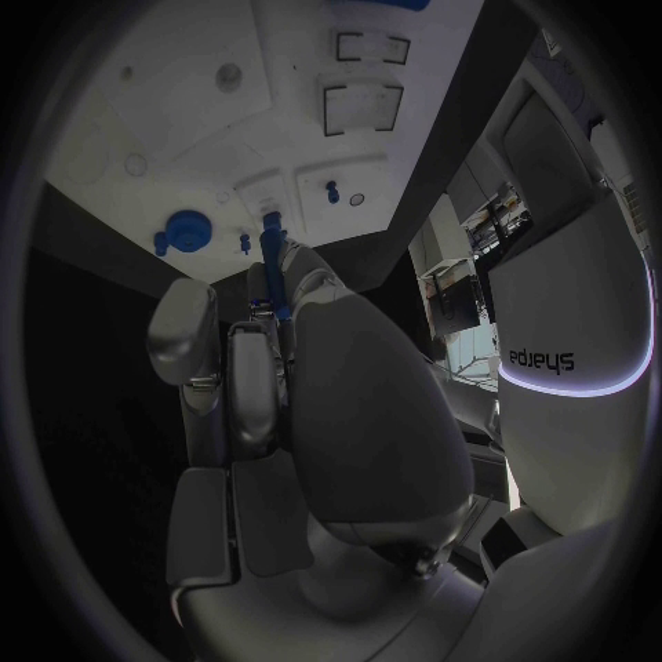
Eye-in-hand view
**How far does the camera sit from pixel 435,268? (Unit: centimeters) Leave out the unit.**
135.2

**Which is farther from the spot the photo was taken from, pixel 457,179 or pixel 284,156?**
pixel 457,179

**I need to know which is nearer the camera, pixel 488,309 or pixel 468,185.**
pixel 468,185

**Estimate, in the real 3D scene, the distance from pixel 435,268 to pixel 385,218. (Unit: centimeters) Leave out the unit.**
133.9

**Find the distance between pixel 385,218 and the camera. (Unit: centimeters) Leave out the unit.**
30.4

